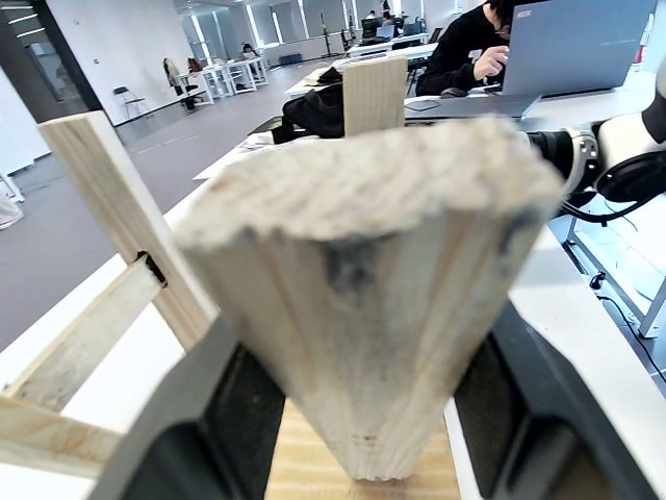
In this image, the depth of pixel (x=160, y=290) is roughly 18.9 centimetres.
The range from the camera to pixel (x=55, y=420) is 12.6 centimetres.
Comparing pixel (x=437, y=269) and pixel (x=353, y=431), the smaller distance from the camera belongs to pixel (x=437, y=269).
